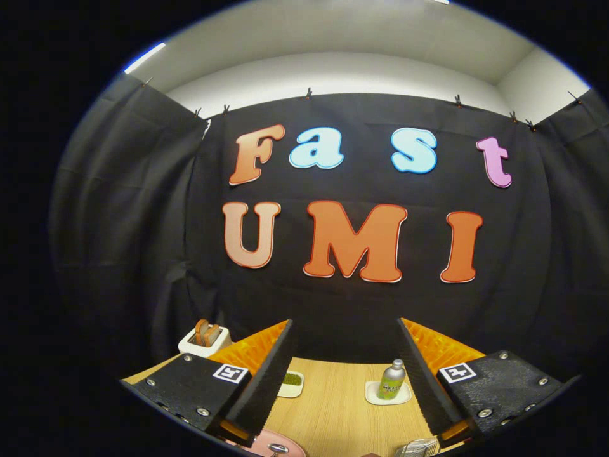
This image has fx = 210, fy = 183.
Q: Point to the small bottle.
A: 391,379
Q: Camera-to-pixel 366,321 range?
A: Roughly 688 mm.
